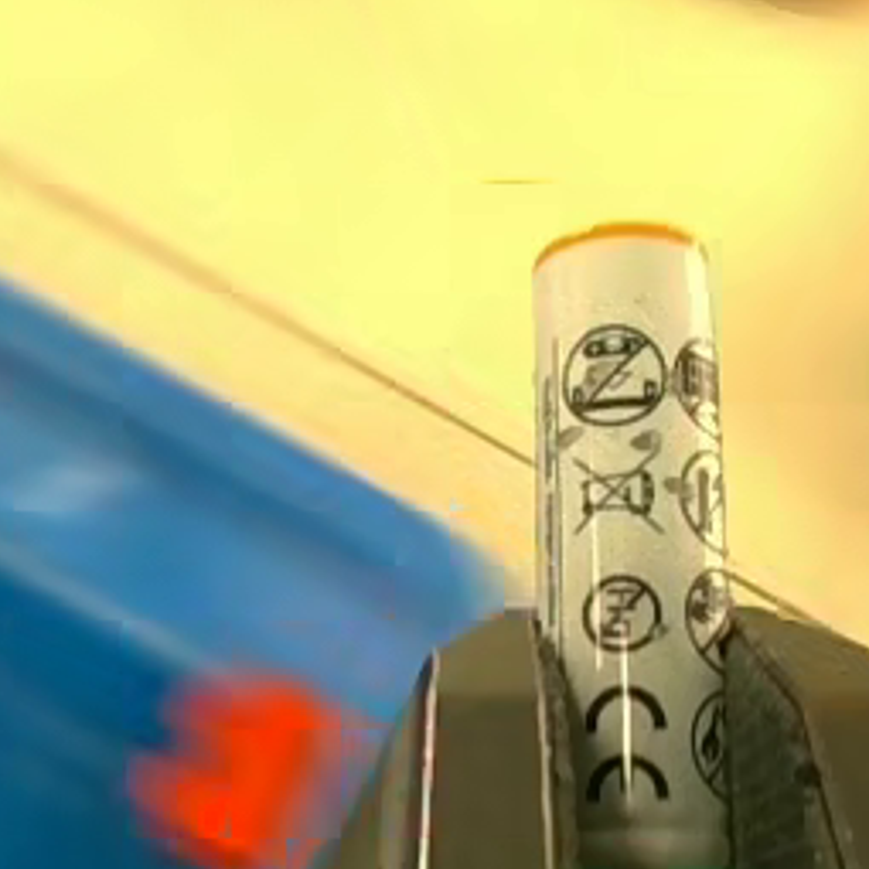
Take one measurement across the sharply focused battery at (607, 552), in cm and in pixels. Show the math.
Actual size ≈ 1.4 cm
Edge pixels: (535, 554), (722, 550)
Apparent size = √((722 − 535)² + (554 − 550)²) = 187 px
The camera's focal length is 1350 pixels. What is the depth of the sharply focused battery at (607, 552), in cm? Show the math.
Depth = focal length × actual size / apparent size = 1350 × 1.4 / 187 = 10.1 cm
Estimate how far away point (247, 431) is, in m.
0.204
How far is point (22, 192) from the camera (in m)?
0.302
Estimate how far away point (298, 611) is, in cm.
21.4
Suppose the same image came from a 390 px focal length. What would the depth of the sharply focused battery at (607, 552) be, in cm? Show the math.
Depth = focal length × actual size / apparent size = 390 × 1.4 / 187 = 2.9 cm
